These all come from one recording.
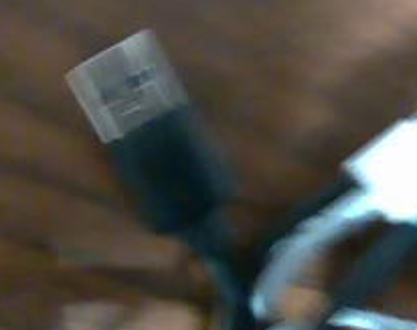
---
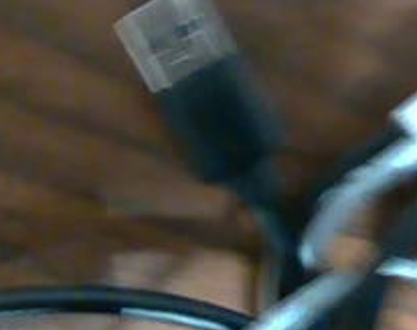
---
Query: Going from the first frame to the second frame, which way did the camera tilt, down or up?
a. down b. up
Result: a. down
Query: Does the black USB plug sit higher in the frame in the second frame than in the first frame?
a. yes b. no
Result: a. yes
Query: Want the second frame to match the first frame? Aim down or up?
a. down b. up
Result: b. up
